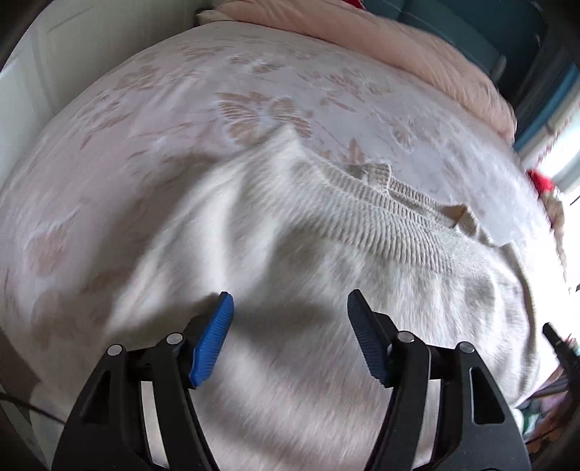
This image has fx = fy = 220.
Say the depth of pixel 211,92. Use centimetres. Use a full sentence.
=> The depth of pixel 211,92 is 25.7 centimetres.
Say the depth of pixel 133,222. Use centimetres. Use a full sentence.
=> The depth of pixel 133,222 is 14.8 centimetres.
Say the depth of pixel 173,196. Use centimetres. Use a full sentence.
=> The depth of pixel 173,196 is 16.7 centimetres.
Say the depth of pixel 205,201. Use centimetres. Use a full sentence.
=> The depth of pixel 205,201 is 14.0 centimetres.
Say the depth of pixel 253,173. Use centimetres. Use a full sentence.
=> The depth of pixel 253,173 is 16.7 centimetres.
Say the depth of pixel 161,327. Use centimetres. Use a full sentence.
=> The depth of pixel 161,327 is 9.9 centimetres.
